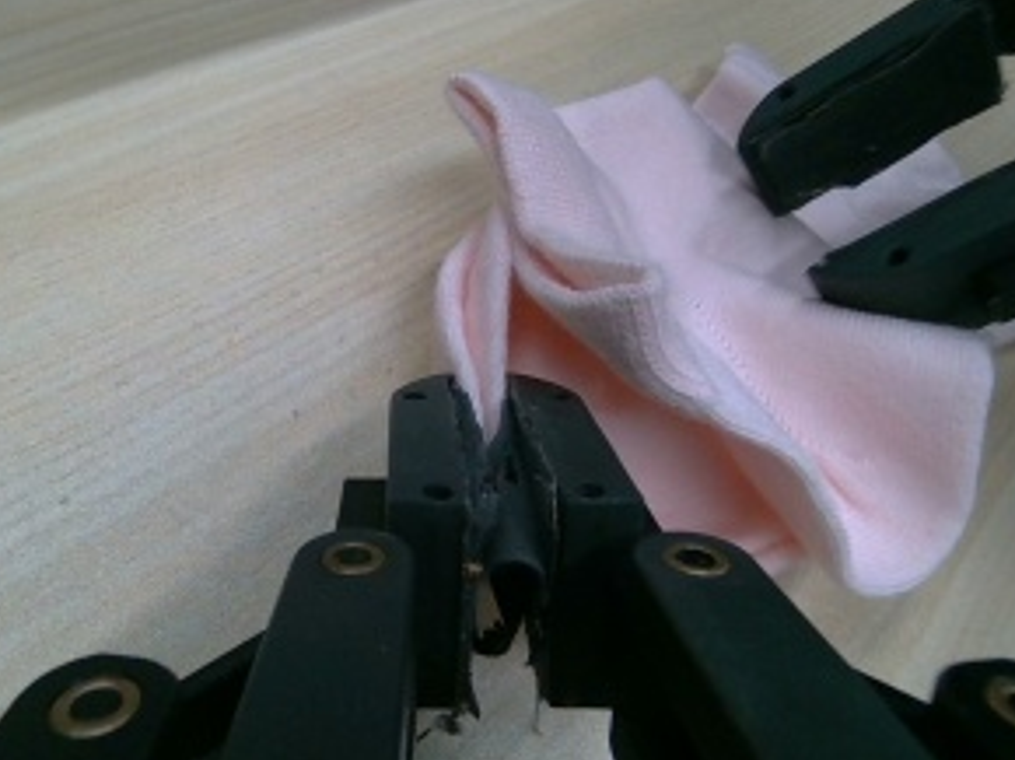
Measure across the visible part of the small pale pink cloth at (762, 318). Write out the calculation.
Physical size ≈ 8.4 cm
Edge pixels: (438, 295), (986, 334)
Apparent size = √((986 − 438)² + (334 − 295)²) = 549 px
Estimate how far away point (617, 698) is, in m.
0.073
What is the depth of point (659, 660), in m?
0.061
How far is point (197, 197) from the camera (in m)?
0.135
